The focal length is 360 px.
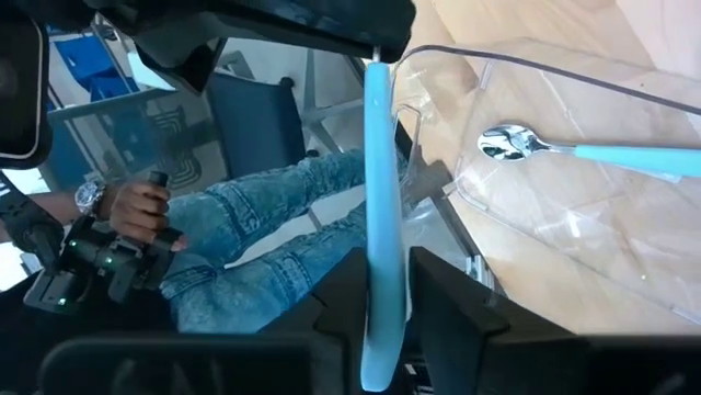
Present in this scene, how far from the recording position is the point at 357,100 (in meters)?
1.401

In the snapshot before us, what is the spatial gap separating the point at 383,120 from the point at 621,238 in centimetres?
25.2

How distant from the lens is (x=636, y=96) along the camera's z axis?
0.704 ft

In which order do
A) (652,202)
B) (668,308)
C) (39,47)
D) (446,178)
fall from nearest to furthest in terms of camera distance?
(39,47) → (652,202) → (668,308) → (446,178)

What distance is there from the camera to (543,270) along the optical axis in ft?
1.029

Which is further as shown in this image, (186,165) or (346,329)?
(186,165)

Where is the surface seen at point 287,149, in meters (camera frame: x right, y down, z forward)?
(-0.217, -0.168, 1.181)

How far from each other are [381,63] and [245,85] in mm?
1178

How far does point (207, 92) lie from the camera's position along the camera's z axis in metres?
1.371

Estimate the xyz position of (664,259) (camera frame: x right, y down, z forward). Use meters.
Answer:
(0.216, 0.041, 0.243)

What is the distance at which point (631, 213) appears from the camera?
0.244 meters

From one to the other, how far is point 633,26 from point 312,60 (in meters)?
1.458

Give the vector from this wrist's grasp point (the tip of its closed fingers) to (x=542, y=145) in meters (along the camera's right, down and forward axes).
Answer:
(0.132, -0.060, 0.154)

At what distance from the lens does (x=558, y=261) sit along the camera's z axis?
0.300m

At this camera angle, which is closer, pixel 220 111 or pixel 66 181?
pixel 66 181

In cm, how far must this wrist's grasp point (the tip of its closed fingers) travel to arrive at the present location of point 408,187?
28.0

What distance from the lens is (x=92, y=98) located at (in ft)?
9.043

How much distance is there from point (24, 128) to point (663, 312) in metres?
0.373

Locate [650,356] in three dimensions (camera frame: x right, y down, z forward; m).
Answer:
(0.029, 0.015, 0.034)

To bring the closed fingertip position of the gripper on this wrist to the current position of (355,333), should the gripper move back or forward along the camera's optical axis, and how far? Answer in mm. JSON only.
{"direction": "back", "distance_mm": 39}

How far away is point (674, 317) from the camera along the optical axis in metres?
0.254

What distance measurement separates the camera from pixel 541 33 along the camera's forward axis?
0.236m

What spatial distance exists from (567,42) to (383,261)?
0.222 metres

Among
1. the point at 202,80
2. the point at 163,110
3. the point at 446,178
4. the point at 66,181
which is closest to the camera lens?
the point at 202,80

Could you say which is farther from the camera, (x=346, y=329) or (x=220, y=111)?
(x=220, y=111)

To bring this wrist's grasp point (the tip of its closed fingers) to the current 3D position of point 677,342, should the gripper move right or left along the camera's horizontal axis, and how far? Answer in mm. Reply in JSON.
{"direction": "right", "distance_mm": 21}

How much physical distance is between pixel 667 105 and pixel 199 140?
4.774ft
